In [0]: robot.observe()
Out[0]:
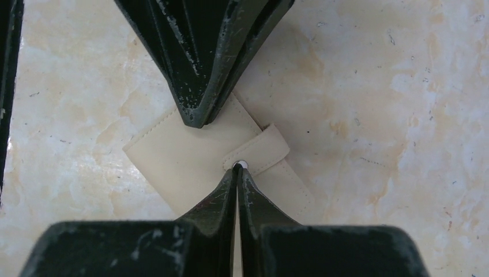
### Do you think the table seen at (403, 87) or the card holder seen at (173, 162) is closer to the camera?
The card holder is closer to the camera.

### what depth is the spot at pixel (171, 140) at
Depth: 147 mm.

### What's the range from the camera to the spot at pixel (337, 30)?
That's 166 mm.

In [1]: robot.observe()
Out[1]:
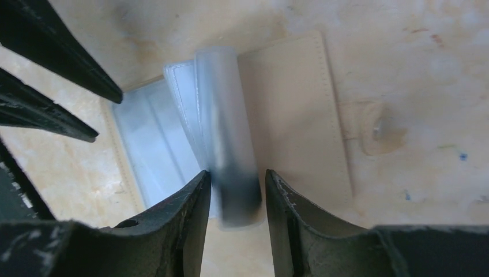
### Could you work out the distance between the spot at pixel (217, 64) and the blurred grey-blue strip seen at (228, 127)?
It's about 33 mm.

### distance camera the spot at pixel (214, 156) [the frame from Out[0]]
151 mm from the camera.

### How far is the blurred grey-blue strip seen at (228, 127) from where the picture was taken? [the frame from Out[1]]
Approximately 136 mm.

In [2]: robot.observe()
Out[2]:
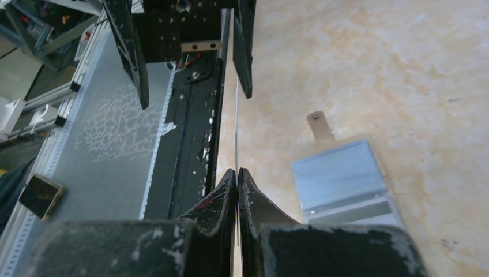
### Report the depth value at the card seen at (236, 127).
Roughly 403 mm.

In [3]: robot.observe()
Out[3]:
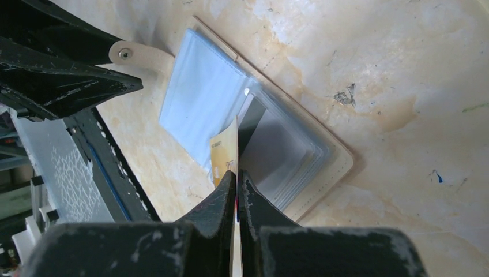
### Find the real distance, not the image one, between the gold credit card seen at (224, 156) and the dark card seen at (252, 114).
Roughly 32 mm.

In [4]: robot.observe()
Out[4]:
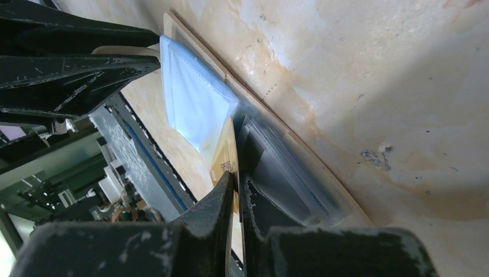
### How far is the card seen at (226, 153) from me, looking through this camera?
I'd estimate 153 mm.

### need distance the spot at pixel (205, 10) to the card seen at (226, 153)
79 mm

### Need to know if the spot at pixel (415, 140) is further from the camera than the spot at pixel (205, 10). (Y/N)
N

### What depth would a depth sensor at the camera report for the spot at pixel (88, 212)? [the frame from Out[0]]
163 mm.

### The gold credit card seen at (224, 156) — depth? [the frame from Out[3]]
Close to 157 mm.

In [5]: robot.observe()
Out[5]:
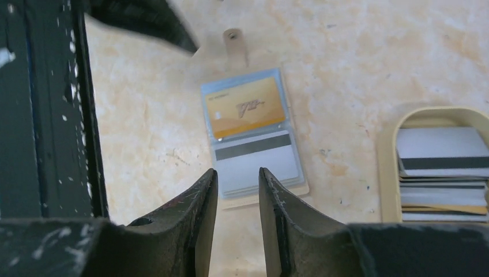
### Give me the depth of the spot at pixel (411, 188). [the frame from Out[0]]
It's 188 mm away.

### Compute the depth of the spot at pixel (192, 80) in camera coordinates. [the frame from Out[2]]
Estimated at 499 mm.

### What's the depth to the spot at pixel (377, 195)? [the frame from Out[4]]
About 99 mm.

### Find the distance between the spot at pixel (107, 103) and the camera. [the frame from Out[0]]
Maybe 156 mm.

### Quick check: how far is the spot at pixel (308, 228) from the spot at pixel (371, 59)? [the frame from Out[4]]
Just about 63 mm.

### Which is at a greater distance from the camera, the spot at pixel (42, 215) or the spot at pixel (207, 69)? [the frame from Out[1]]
The spot at pixel (42, 215) is the more distant one.

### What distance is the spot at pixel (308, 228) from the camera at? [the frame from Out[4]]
The spot at pixel (308, 228) sits about 33 mm away.

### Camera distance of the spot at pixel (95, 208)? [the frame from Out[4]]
About 1033 mm from the camera.

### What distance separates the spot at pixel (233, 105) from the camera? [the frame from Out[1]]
Maybe 135 mm.

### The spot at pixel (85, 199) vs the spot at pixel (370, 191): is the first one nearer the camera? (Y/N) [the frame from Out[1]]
N

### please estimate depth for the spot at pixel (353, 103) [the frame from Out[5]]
Close to 291 mm.

